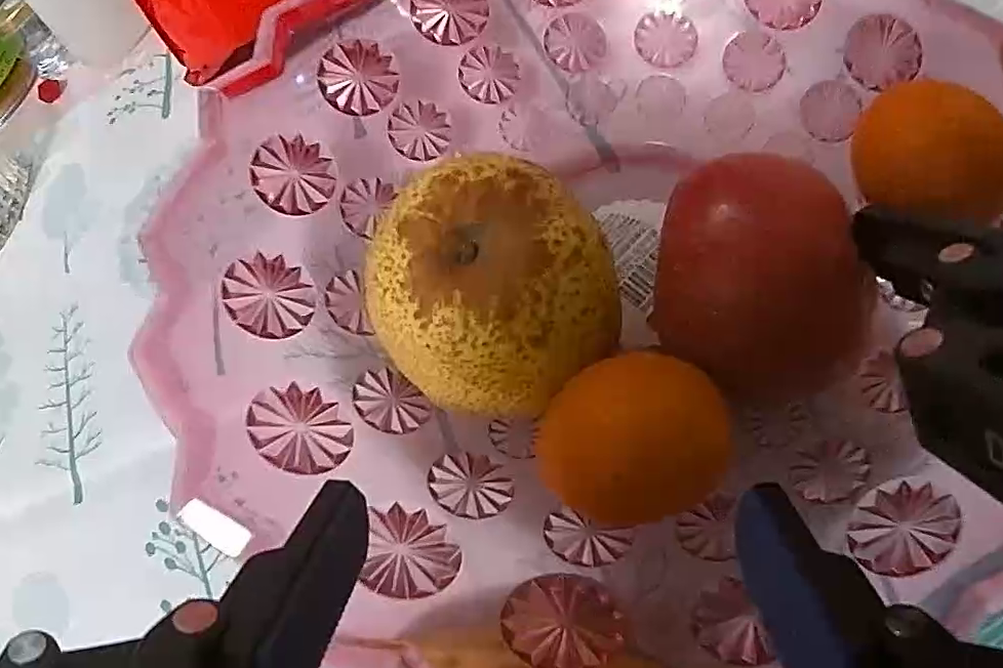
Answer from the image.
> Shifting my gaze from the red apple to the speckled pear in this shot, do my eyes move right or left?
left
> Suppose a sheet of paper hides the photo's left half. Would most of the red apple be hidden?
no
